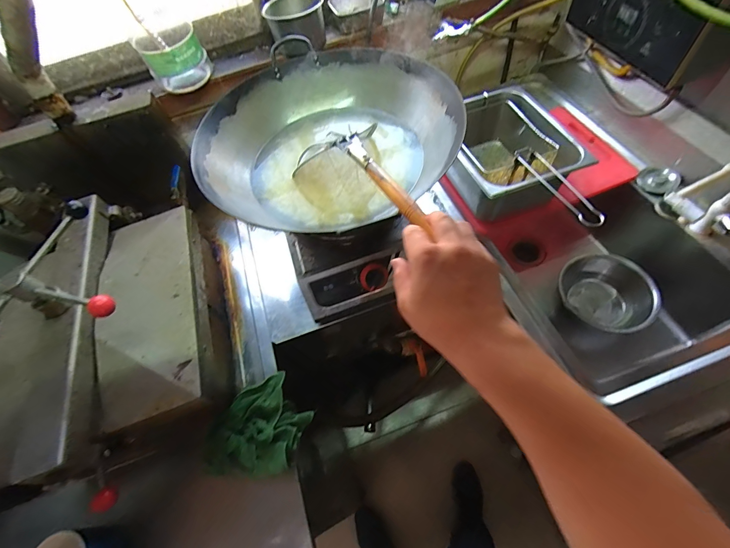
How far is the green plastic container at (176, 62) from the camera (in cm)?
82.1
